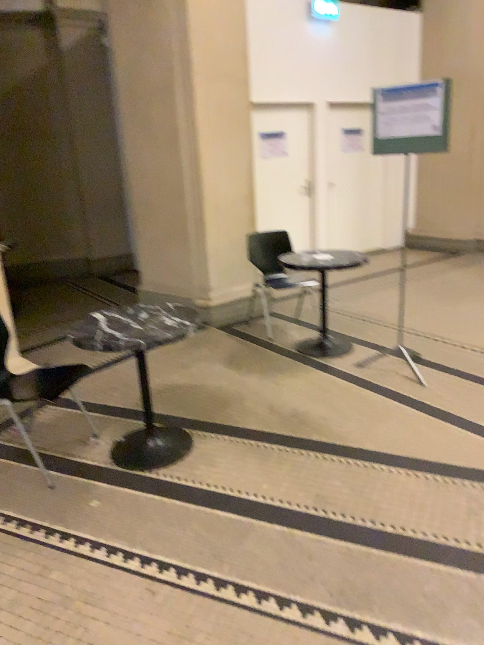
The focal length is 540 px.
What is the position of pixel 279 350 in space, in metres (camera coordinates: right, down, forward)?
(0.30, 0.27, 4.15)

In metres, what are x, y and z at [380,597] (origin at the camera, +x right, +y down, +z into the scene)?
(0.48, 0.96, 1.83)

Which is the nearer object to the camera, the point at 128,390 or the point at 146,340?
the point at 146,340

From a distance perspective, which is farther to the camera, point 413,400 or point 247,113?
point 247,113

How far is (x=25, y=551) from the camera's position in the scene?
2.15 metres

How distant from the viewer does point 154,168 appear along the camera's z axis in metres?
4.66

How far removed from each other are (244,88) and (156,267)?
5.73ft

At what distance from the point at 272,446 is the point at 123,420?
91 centimetres

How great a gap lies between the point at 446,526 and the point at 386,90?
2.46 metres

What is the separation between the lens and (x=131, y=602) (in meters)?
1.86

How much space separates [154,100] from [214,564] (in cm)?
373

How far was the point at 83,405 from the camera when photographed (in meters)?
3.27

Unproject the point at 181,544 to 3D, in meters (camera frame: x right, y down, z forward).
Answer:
(-0.24, 0.92, 2.15)

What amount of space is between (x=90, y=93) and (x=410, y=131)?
9.85 feet

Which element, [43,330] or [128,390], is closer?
[128,390]

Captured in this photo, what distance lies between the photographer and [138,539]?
2193 mm

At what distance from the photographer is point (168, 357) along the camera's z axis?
13.3ft

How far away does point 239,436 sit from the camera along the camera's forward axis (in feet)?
9.59

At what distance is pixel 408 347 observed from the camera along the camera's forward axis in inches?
162

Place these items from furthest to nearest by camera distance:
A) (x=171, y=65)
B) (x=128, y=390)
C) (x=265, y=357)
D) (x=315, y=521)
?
(x=171, y=65)
(x=265, y=357)
(x=128, y=390)
(x=315, y=521)

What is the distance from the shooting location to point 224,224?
4.86 meters

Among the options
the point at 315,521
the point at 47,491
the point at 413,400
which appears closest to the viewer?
the point at 315,521

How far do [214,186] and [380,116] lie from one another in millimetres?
1785
